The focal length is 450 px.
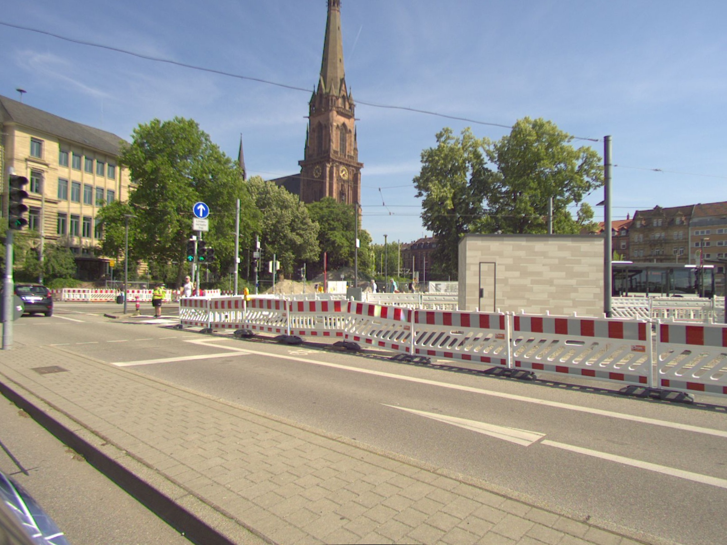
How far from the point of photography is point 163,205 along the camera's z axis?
49792mm

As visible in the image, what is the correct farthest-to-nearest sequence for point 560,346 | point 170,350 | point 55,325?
point 55,325 > point 560,346 > point 170,350

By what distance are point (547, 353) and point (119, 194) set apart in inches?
2791

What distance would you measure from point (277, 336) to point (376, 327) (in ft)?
13.9

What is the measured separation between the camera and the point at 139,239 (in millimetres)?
50302

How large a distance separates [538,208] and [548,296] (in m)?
39.7

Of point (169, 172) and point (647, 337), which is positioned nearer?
point (647, 337)

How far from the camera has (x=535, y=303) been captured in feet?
39.9

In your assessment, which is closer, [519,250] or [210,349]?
[210,349]

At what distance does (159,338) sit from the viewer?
13.2 meters

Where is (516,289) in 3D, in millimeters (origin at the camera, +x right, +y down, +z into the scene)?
(4186, 452, 12205)

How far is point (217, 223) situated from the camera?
55.2 metres

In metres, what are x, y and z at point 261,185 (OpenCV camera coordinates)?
(-14.25, -11.78, 63.68)

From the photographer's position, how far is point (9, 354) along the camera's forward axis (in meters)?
8.61

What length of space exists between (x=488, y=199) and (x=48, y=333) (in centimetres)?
5326

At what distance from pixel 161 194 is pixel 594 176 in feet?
173

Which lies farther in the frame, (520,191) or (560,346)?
(520,191)

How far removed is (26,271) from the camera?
153 ft

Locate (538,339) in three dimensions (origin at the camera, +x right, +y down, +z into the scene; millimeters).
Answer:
(4745, 1751, 12126)

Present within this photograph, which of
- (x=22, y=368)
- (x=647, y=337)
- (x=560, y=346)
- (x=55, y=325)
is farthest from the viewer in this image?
(x=55, y=325)

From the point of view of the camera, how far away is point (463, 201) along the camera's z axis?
50901mm

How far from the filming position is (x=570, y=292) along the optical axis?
12.0 m

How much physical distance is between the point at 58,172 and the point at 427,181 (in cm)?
4736
